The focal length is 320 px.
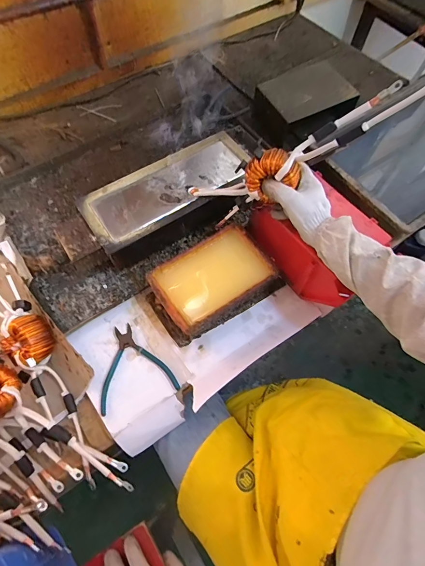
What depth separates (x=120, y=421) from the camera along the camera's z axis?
512 millimetres

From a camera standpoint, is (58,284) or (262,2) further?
(262,2)

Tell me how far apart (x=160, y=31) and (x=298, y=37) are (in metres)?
0.460

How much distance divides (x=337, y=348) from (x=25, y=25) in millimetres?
1380

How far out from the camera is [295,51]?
39.88 inches

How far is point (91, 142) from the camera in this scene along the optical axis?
0.776 metres

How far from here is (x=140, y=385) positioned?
0.538 meters

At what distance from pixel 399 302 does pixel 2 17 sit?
0.933 metres

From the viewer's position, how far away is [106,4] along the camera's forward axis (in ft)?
2.529

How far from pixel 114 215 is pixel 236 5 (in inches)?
33.45

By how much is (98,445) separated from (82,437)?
29 mm

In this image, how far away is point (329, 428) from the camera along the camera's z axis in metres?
0.474

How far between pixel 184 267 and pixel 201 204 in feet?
0.413

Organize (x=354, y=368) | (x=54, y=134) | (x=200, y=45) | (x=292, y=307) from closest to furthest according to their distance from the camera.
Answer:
(x=292, y=307) → (x=54, y=134) → (x=200, y=45) → (x=354, y=368)

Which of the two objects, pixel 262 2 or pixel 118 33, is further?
pixel 262 2

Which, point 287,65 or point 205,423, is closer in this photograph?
point 205,423

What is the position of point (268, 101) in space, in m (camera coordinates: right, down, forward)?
(0.134, -0.439, 0.778)

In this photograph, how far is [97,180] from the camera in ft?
2.368

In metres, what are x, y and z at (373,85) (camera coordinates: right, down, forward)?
(0.485, -0.597, 0.973)

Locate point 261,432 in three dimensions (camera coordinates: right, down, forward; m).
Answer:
(0.076, 0.234, 0.506)

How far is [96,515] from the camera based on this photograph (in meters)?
1.062

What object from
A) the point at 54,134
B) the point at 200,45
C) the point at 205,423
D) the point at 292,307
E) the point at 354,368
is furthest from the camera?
the point at 354,368

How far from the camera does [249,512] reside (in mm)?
445
